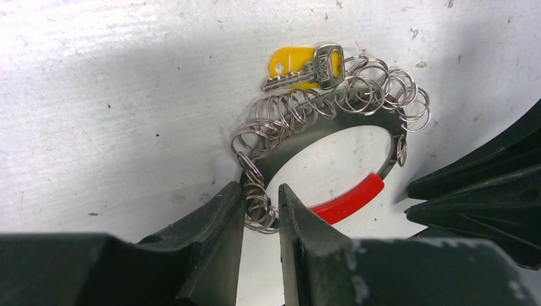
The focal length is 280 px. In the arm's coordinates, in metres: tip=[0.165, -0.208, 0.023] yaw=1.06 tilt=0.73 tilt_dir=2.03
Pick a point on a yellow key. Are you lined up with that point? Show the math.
Yellow key: pixel (289, 58)
Where the gripper would land if it went straight down: (249, 179)
Gap right in the picture ~ 0.025 m
Gap up in the picture ~ 0.067 m
Picture right, in the arm's axes = (cos(yaw), sin(yaw)) = (cos(1.06), sin(1.06)) = (0.489, 0.872)
Picture up, in the arm's axes = (-sin(yaw), cos(yaw)) = (-0.872, 0.489)
Move = gap right * picture right + gap up * picture up = 0.025 * (0.489, 0.872) + 0.067 * (-0.872, 0.489) = (-0.046, 0.055) m
Target = tip + move = (0.165, -0.208) + (-0.046, 0.055) = (0.119, -0.153) m
Length of the move = sqrt((-0.046)**2 + 0.055**2) = 0.072 m
Lined up (within 0.02 m)? 0.072 >= 0.02, so no
